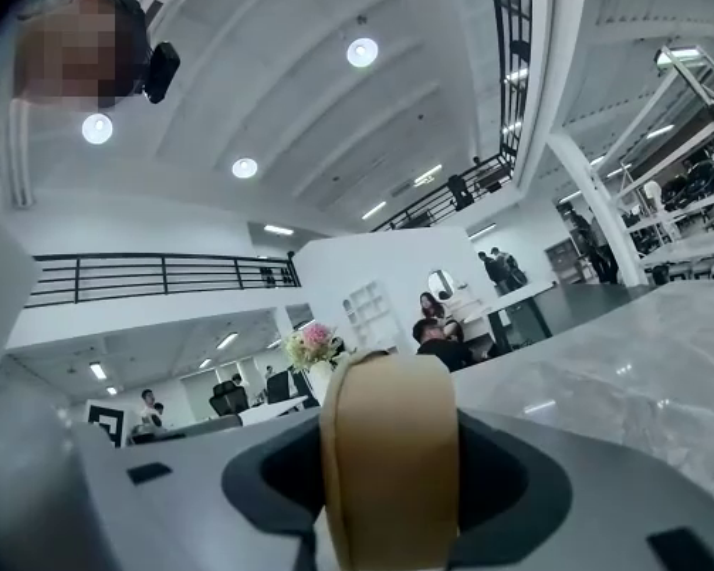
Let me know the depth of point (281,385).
2380 mm
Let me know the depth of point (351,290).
4439 mm
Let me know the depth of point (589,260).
3396 mm
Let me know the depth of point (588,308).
1849 mm
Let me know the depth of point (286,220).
6249 mm
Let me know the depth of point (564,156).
1790 mm
